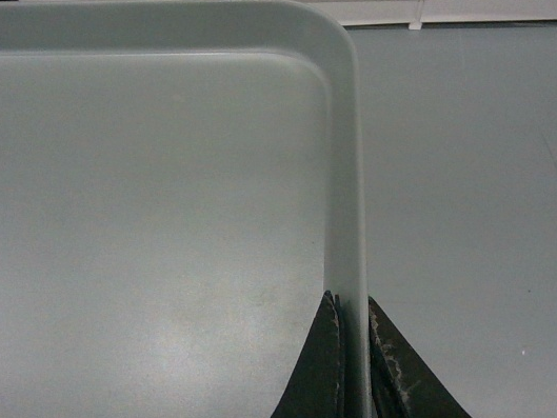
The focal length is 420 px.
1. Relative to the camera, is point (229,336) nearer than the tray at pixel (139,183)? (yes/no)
Yes
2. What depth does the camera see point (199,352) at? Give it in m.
0.102 meters.
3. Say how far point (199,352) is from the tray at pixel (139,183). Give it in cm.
Approximately 5.4 centimeters.
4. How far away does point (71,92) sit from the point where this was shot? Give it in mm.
Roughly 149 millimeters.
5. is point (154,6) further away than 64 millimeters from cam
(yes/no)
Yes
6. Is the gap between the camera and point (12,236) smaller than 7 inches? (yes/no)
Yes
